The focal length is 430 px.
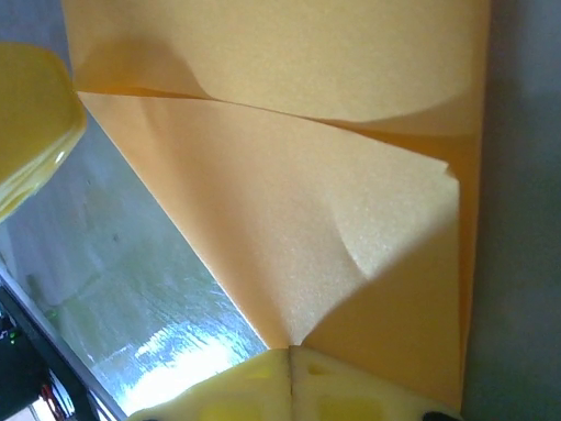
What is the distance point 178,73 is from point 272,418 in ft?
0.210

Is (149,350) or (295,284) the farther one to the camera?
(149,350)

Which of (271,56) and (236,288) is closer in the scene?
(271,56)

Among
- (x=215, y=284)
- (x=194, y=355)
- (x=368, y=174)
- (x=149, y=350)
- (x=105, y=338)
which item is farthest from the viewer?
(x=105, y=338)

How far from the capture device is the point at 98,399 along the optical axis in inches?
11.19

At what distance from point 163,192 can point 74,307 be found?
0.165 metres

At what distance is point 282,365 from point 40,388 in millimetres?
360

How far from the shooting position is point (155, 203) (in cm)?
11.7

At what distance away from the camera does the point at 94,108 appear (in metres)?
0.108

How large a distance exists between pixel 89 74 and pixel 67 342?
23.5 cm

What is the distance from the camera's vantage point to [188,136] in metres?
0.089

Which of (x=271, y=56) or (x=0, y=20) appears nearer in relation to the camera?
(x=271, y=56)

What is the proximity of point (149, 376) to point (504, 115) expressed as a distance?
0.173 meters

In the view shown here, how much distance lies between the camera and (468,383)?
64 millimetres

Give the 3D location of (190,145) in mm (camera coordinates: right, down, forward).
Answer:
(-19, -14, 89)

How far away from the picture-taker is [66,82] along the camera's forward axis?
2.89 inches

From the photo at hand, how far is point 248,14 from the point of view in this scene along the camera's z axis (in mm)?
67

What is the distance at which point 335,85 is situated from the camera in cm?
6.0

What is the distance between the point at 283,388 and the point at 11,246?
31.0 centimetres

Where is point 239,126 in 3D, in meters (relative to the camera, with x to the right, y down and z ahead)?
(-0.007, -0.015, 0.077)

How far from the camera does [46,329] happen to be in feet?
1.088

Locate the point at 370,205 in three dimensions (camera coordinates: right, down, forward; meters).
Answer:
(0.013, -0.001, 0.063)

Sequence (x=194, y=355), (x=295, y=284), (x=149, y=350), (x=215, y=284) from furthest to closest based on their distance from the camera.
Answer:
(x=149, y=350) > (x=194, y=355) > (x=215, y=284) > (x=295, y=284)
